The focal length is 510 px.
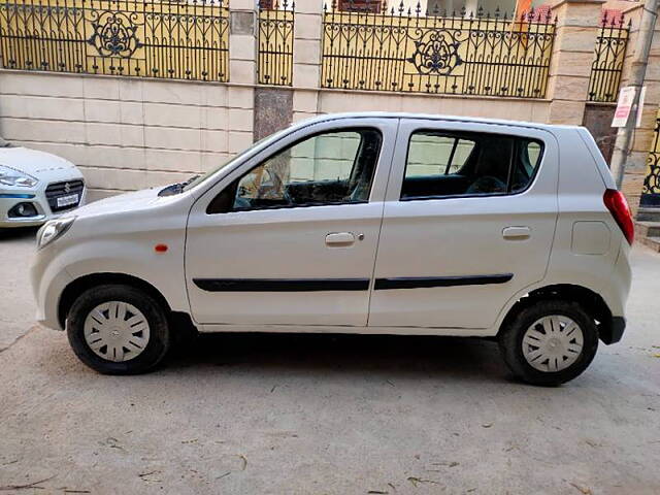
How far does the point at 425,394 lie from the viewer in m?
3.44

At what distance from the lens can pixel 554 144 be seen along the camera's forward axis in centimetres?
339

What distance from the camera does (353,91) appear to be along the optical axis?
9172 millimetres

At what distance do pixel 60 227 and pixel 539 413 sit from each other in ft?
11.1

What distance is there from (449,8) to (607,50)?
10.6 m

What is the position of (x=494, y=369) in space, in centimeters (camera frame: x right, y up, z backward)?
(125, -93, -387)

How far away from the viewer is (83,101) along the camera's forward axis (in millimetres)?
9266

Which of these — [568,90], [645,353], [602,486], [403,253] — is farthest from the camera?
[568,90]

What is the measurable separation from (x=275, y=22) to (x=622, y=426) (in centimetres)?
836

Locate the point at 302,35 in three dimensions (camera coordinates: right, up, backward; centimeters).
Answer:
(-48, 374, -897)

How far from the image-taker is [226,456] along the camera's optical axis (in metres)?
2.71

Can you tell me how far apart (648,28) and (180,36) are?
7530 mm

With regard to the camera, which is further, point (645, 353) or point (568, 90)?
point (568, 90)

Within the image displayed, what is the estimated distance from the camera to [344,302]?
11.1 ft

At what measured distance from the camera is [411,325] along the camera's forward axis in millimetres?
3459

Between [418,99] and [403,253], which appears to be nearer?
[403,253]

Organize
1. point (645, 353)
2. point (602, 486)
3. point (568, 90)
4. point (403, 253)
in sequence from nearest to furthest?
point (602, 486) < point (403, 253) < point (645, 353) < point (568, 90)

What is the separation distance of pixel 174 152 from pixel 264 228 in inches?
270

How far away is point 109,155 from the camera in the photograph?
31.2ft

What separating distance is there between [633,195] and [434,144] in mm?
7525

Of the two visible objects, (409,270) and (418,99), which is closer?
(409,270)

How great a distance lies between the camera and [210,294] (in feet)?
11.1

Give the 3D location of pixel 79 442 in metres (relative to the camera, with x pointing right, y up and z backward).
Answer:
(-1.36, -1.06, -2.76)
